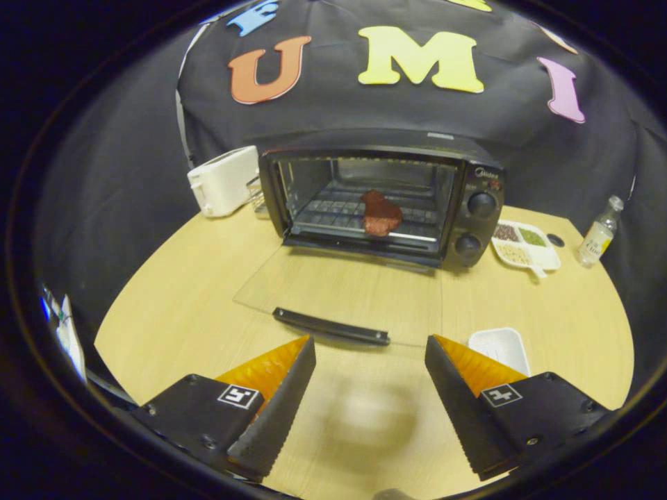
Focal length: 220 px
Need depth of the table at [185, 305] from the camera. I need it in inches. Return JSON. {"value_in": 12.6}
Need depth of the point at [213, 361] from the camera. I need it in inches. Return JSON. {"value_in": 9.1}
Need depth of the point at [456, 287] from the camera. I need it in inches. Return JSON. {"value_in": 11.7}
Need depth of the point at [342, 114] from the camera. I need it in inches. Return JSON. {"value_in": 21.6}
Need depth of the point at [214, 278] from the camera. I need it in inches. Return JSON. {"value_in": 14.8}
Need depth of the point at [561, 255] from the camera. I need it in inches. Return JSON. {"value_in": 12.0}
